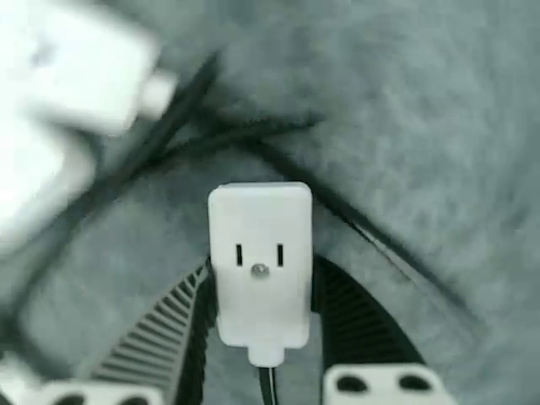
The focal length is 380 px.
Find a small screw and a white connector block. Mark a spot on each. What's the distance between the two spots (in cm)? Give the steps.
Small screw: at (259, 270), depth ~ 11.1 cm
White connector block: at (261, 249), depth ~ 11.0 cm
Difference across the image ~ 0.6 cm
Depth difference = 11.1 - 11.0 = 0.1 cm
Total distance = sqrt(difference across the image**2 + depth difference**2) = sqrt(0.6**2 + 0.1**2) = 0.6 cm
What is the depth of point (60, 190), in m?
0.114
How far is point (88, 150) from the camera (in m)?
0.120
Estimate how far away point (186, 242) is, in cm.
12.6
